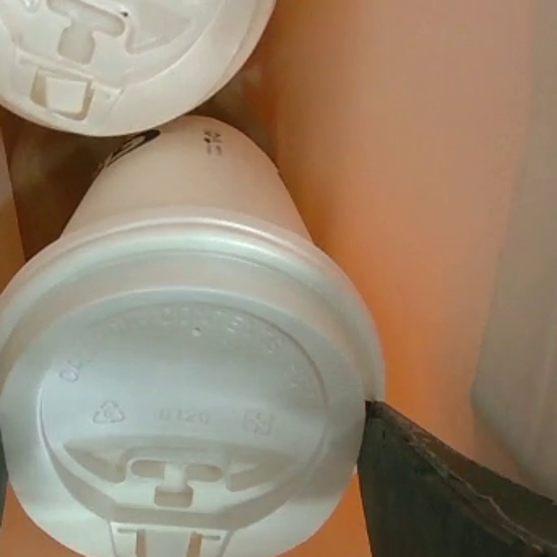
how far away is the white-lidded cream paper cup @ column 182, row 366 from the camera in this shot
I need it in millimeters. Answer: Close to 134 millimeters.
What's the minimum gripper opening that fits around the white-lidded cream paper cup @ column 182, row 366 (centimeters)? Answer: 7.9 centimeters
